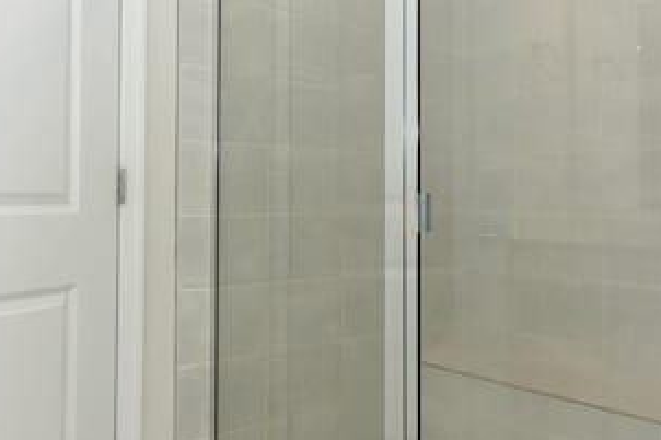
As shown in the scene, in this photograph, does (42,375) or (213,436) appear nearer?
(42,375)

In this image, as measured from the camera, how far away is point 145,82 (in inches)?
69.7

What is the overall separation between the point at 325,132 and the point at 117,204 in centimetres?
56

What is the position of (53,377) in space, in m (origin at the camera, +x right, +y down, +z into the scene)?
(-0.65, 0.37, 1.61)

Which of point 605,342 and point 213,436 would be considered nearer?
point 605,342

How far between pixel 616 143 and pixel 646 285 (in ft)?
1.05

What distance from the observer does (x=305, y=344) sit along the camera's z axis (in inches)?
72.4

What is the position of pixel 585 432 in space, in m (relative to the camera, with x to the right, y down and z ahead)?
(0.60, 0.50, 1.72)

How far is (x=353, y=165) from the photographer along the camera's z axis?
5.57ft

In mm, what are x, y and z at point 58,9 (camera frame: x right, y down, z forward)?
(-642, -494, 1570)

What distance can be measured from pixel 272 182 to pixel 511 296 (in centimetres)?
68

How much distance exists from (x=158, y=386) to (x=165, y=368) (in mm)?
47

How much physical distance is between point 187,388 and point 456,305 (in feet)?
2.53

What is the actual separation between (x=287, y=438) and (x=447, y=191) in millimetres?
793

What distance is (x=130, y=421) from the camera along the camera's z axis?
177cm

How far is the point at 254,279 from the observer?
75.9 inches

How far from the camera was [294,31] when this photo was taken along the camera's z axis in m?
1.82

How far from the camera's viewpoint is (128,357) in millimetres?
1766

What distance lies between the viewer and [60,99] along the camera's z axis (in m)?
1.59

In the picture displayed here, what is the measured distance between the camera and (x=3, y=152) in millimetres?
1476
